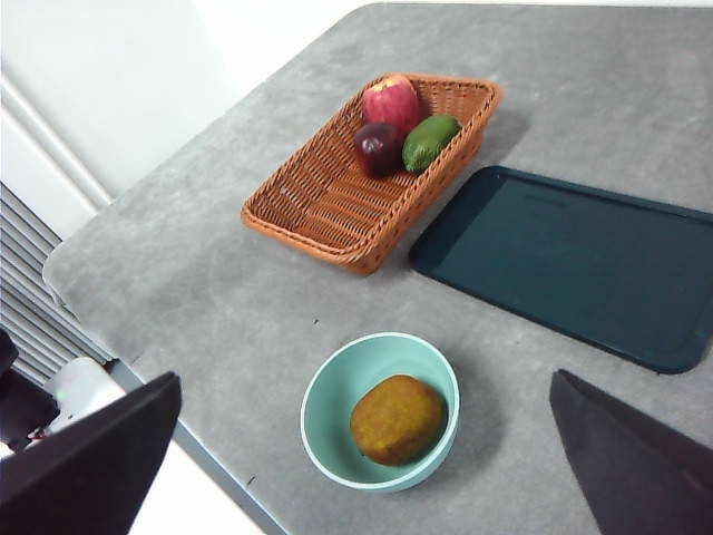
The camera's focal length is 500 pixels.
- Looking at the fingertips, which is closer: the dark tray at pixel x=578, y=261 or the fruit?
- the fruit
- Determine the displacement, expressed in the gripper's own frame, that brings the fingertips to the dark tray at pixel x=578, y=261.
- 19.1 cm right, 8.8 cm down and 31.8 cm forward
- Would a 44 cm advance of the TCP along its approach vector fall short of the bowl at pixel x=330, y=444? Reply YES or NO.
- NO
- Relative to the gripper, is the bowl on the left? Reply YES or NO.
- YES
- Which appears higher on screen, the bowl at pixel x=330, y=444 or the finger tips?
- the finger tips
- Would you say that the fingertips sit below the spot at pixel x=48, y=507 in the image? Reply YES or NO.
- NO
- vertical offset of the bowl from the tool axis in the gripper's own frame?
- 19.0 cm down
